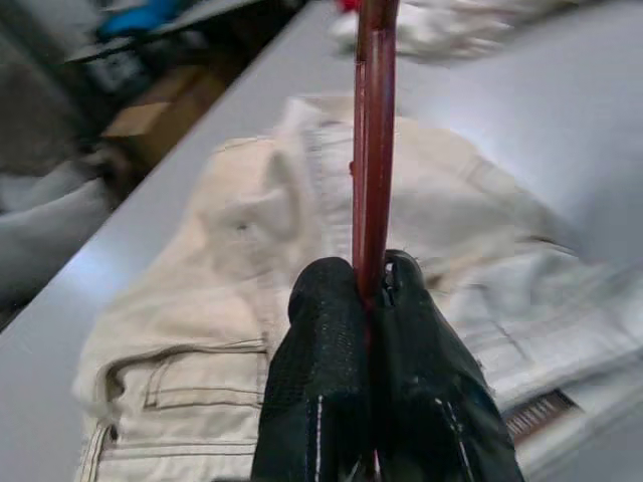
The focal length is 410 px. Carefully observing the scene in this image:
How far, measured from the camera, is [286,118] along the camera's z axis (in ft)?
0.998

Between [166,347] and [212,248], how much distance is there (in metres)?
0.090

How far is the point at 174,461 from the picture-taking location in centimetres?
25.5

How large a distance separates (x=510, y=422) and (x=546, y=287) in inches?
3.20

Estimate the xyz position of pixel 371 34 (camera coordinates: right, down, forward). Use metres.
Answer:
(0.008, -0.036, 0.071)

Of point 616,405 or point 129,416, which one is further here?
point 129,416

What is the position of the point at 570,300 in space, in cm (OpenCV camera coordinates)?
(13.6, 3.3, 22.9)

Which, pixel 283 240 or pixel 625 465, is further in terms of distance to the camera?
pixel 283 240

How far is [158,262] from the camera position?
398 mm

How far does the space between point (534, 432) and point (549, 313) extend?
0.065m

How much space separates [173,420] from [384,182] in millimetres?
256

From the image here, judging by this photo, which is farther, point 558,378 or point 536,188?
point 536,188

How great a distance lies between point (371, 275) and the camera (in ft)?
0.260

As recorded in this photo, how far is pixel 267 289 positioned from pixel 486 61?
1.064ft

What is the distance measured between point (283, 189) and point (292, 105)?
7.5 cm

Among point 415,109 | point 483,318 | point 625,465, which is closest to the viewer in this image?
point 625,465

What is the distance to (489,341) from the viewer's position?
23.1cm

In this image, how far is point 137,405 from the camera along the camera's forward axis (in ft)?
0.904

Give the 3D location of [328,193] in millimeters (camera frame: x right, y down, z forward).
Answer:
(1, -31, 264)

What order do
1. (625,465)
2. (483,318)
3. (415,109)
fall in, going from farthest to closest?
(415,109) > (483,318) > (625,465)

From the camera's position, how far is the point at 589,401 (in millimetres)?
196

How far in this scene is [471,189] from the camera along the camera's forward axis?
0.877 feet

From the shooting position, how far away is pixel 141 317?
0.329 meters
